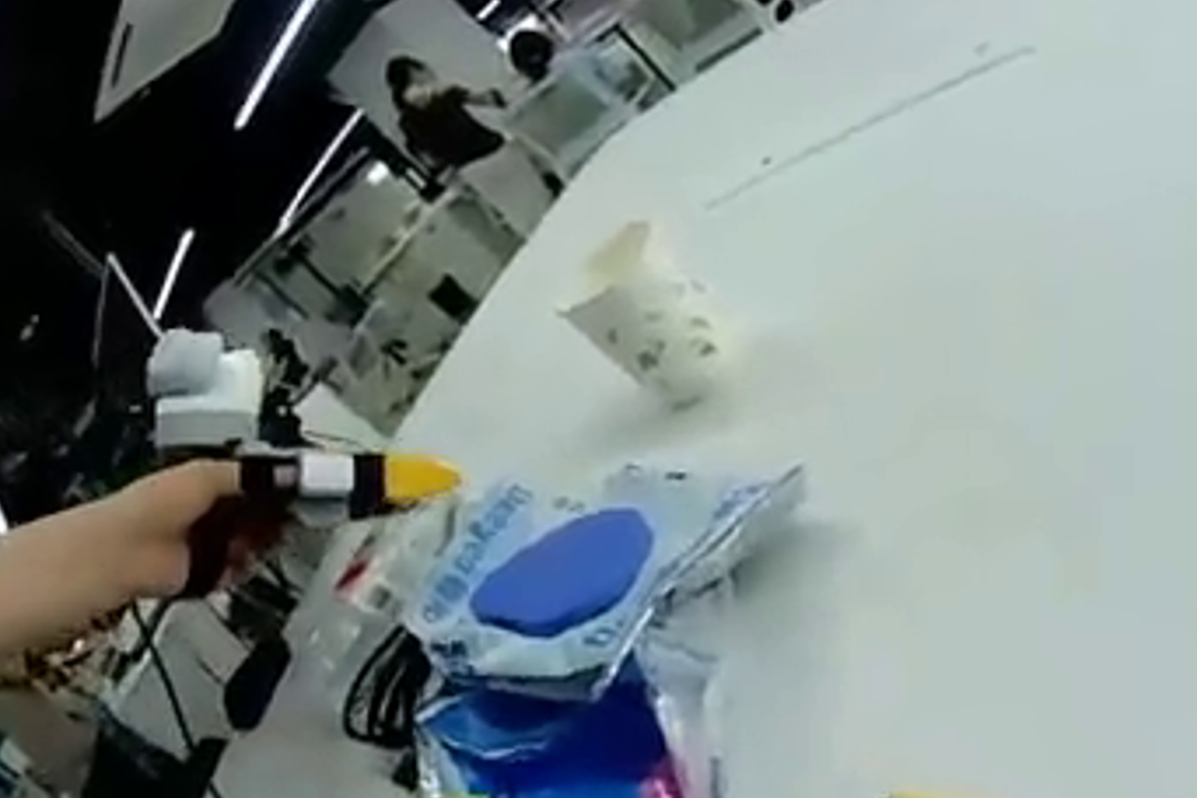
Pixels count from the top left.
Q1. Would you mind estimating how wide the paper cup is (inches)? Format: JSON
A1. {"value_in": 2.2}

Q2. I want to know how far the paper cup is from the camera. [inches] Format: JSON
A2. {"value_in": 13.5}

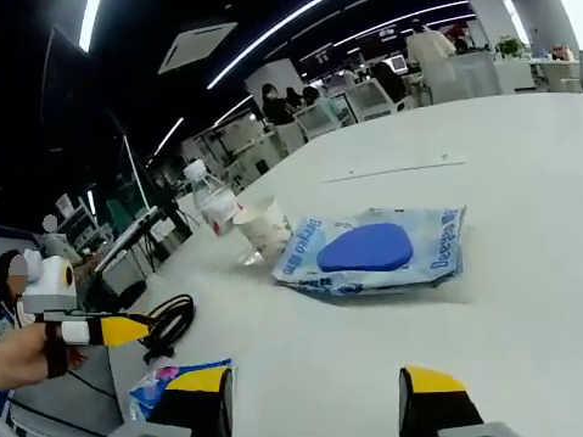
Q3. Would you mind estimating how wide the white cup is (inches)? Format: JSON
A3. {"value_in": 2.1}

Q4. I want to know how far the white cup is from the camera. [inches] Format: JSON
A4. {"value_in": 11.8}

